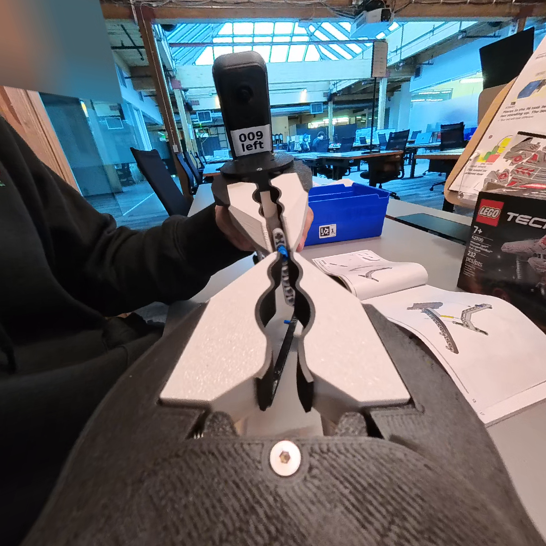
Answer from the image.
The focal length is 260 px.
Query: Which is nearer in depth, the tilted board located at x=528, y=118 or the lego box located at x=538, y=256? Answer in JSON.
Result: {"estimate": "lego box"}
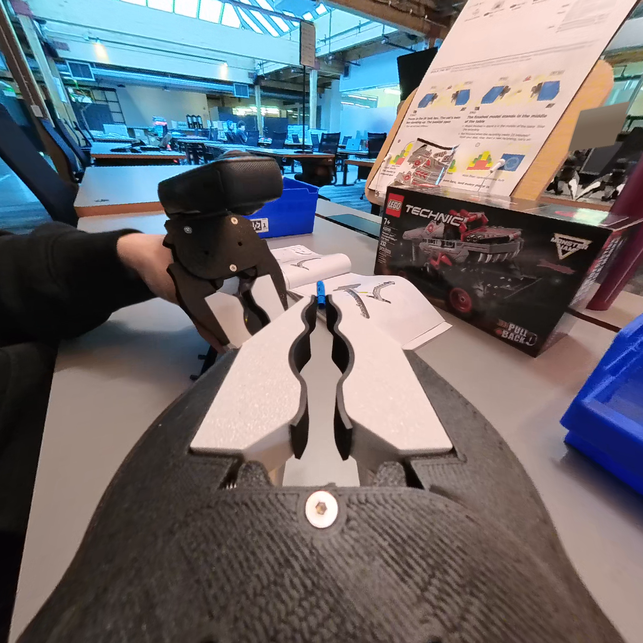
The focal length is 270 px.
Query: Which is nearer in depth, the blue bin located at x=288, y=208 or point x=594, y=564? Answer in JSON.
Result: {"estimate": "point x=594, y=564"}
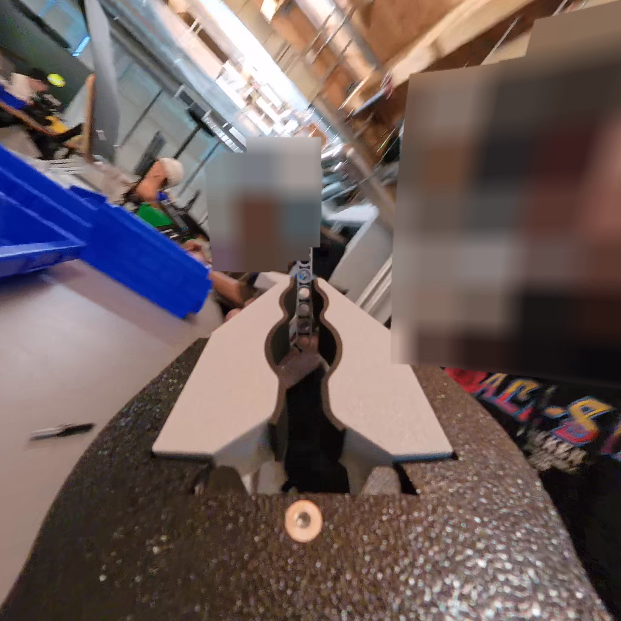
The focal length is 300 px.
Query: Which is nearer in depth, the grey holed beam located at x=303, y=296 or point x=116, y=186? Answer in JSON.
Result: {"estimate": "grey holed beam located at x=303, y=296"}
